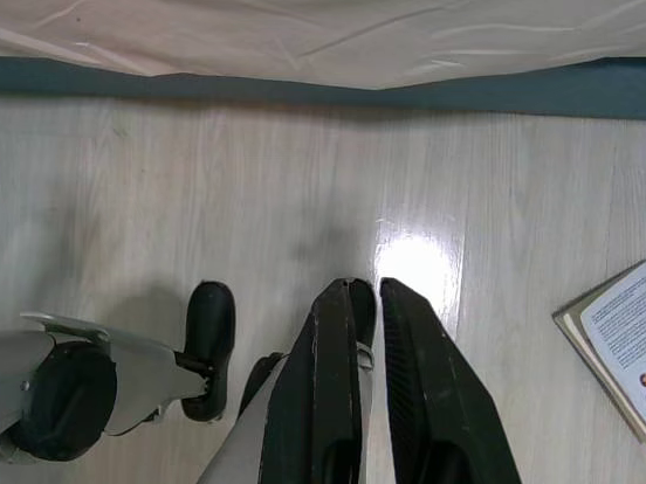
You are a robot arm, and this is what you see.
What is the distance between the pale floor seen at x=122, y=184 and the booklet seen at x=636, y=352, measured point to point?
=> ~744 mm
what depth is the spot at pixel x=338, y=63 at
=> ~435 mm
How far is the pale floor seen at x=122, y=184 from where the picture was taken?
=> ~714 mm
Estimate the camera's range to the booklet seen at x=636, y=352.
=> ~615 mm
For this image, is the spot at pixel x=520, y=398 less than 300 mm away from the camera? (yes/no)
=> No
Can you tell me which is farther away, the spot at pixel x=417, y=462 or the spot at pixel x=64, y=243?
=> The spot at pixel x=64, y=243
